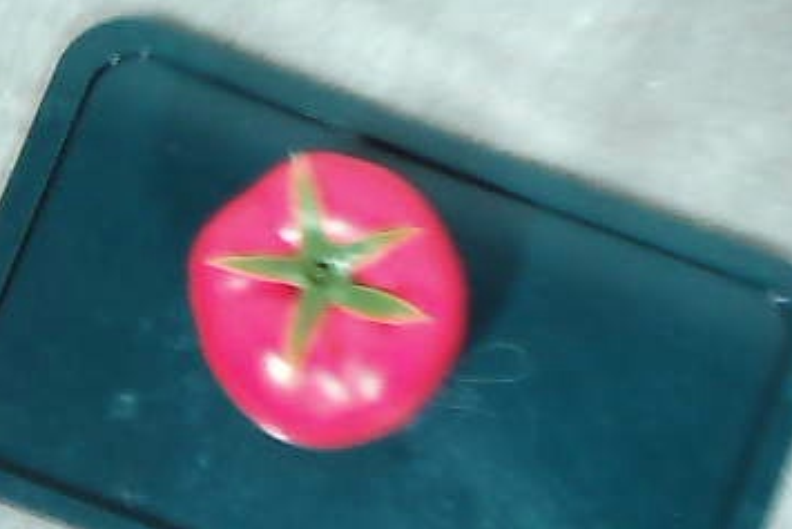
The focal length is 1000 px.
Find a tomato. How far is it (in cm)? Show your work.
Location: (326, 286)
Edge pixels: (244, 192), (417, 411)
Apparent size = √((417 - 244)² + (411 - 192)²) = 279 px
Physical size ≈ 7.6 cm
Depth = focal length · physical size / apparent size = 1000 · 7.6 / 279 = 27.2 cm
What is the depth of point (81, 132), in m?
0.323
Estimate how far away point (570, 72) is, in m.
0.329
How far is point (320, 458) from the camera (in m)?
0.319
